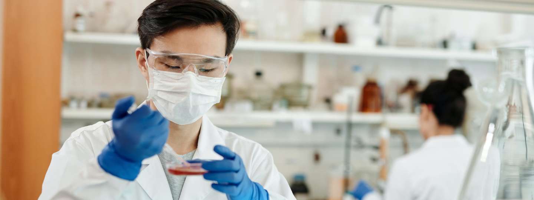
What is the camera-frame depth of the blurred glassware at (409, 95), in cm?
284.0
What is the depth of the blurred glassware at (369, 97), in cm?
273.8
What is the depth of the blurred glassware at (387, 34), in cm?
279.7
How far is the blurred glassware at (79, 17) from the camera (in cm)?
215.4
